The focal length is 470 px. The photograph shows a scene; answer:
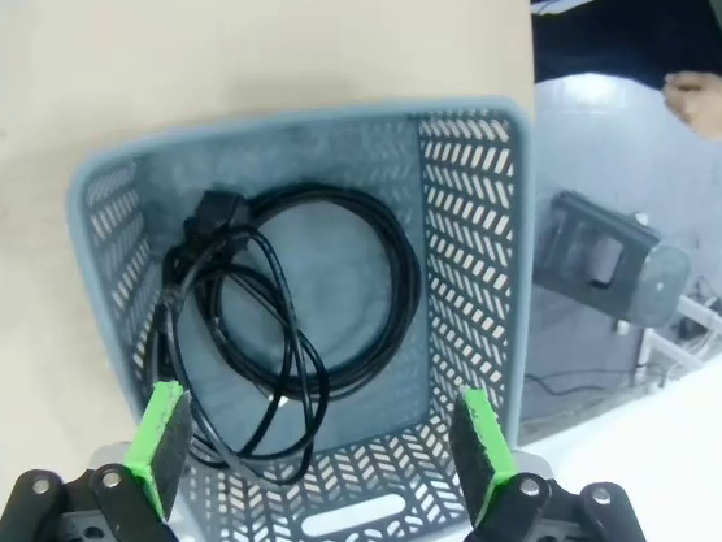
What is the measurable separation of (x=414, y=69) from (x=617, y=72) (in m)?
0.50

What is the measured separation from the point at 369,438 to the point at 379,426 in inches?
0.58

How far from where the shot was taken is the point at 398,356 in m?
0.39

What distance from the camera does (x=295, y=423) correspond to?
1.269ft

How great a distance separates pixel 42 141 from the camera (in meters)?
0.26

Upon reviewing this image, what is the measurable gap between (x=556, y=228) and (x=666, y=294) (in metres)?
0.44

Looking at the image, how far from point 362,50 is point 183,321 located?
0.23 meters

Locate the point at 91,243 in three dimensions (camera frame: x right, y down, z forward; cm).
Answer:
(-11.8, -1.2, 18.4)

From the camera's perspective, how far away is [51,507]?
72 mm

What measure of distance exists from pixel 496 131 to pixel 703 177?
2.06 metres

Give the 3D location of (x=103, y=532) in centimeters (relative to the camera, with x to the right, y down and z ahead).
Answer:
(-5.7, 5.8, 8.2)

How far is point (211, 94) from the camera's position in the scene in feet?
0.93

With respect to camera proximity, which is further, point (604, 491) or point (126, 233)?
point (126, 233)

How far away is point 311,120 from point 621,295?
1254 millimetres

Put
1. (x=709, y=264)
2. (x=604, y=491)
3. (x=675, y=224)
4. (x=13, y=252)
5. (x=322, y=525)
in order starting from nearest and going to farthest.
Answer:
(x=604, y=491) < (x=13, y=252) < (x=322, y=525) < (x=675, y=224) < (x=709, y=264)

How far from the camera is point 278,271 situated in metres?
0.30

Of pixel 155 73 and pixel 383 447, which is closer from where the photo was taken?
pixel 155 73

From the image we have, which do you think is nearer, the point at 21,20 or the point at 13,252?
the point at 21,20

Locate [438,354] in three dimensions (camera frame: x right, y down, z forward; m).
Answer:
(0.064, 0.069, 0.383)

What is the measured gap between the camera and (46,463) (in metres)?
0.33

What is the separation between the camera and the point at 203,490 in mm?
306

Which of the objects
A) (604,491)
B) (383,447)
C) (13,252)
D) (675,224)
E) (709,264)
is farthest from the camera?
(709,264)

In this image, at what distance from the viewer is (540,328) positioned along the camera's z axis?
162.9 cm
